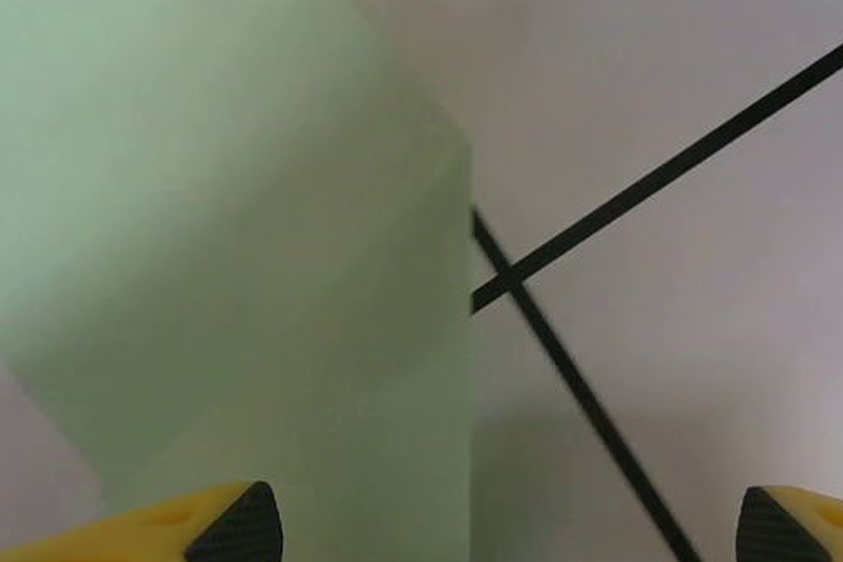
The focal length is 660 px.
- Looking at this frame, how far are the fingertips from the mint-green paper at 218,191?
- 10.4 cm
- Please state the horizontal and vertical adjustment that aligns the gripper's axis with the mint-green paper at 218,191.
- 6.7 cm left, then 2.1 cm up
